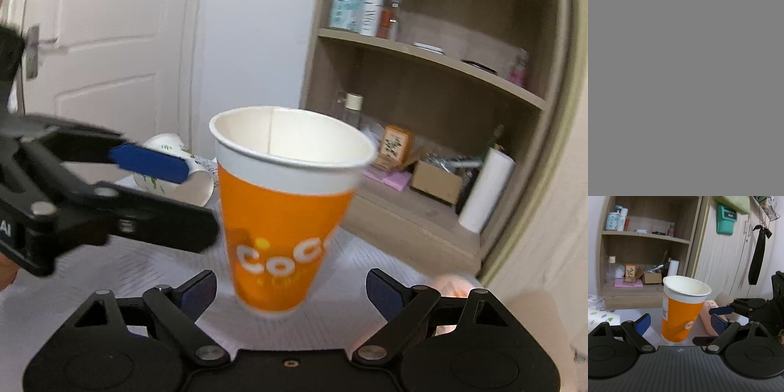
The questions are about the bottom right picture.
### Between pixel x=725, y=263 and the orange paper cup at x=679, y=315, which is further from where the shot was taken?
Pixel x=725, y=263

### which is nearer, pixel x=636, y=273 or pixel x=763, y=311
Pixel x=763, y=311

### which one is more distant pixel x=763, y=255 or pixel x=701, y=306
Pixel x=763, y=255

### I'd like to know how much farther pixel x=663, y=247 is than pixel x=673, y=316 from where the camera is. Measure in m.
~0.61 meters

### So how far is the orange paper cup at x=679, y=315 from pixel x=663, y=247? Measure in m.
~0.74 meters

